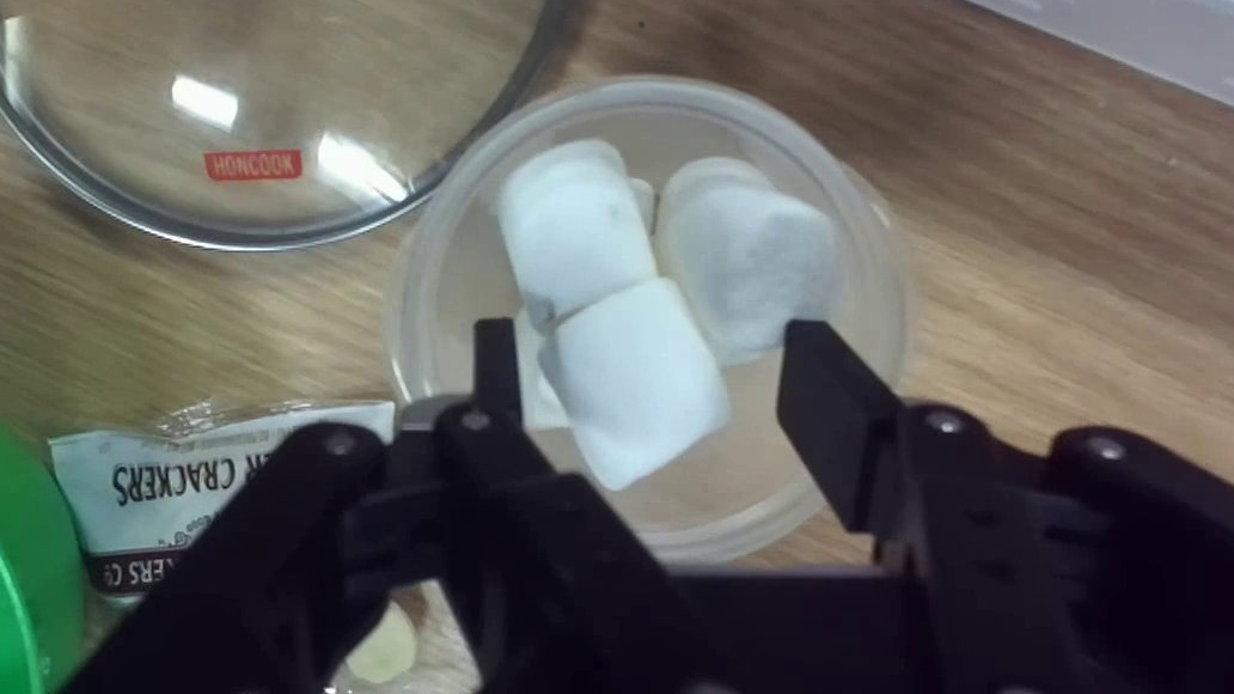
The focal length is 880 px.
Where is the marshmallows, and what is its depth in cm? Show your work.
Position in the image: (637, 377)
Opposite edges: (594, 302), (674, 458)
Span in the image = √((674 − 594)² + (458 − 302)²) = 175 px
Physical span ≈ 3.0 cm
Distance from the camera = focal length × physical span / span in the image = 880 × 3.0 / 175 = 15.1 cm
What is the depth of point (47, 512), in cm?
21.7
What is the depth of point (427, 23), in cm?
22.5
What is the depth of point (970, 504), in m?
0.10
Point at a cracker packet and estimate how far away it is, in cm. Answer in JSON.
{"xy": [151, 503], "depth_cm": 23.7}
